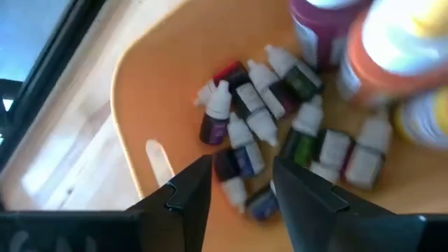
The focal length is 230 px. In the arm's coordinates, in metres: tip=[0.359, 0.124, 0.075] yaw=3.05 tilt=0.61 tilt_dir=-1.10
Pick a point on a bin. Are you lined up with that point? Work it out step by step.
Bin: at (215, 32)
Spot straight below the gripper: (266, 166)
Offset right in the picture ~ -0.022 m
Offset up in the picture ~ 0.081 m
Picture right, in the arm's axes = (cos(yaw), sin(yaw)) = (cos(3.05), sin(3.05)) = (-0.996, 0.091)
Picture up, in the arm's axes = (-sin(yaw), cos(yaw)) = (-0.091, -0.996)
Move = offset right * picture right + offset up * picture up = -0.022 * (-0.996, 0.091) + 0.081 * (-0.091, -0.996) = (0.015, -0.083) m
Goal = tip + move = (0.359, 0.124) + (0.015, -0.083) = (0.374, 0.041) m
Length of the move = sqrt(0.015**2 + (-0.083)**2) = 0.084 m
Lined up (within 0.02 m)? 0.084 >= 0.02, so no
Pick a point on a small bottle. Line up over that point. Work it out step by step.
Small bottle: at (215, 121)
Spot straight below the gripper: (266, 166)
Offset right in the picture ~ -0.035 m
Offset up in the picture ~ 0.032 m
Picture right, in the arm's axes = (cos(yaw), sin(yaw)) = (cos(3.05), sin(3.05)) = (-0.996, 0.091)
Picture up, in the arm's axes = (-sin(yaw), cos(yaw)) = (-0.091, -0.996)
Move = offset right * picture right + offset up * picture up = -0.035 * (-0.996, 0.091) + 0.032 * (-0.091, -0.996) = (0.032, -0.035) m
Goal = tip + move = (0.359, 0.124) + (0.032, -0.035) = (0.391, 0.089) m
Length of the move = sqrt(0.032**2 + (-0.035)**2) = 0.047 m
Lined up before the move (within 0.02 m)? 0.047 >= 0.02, so no
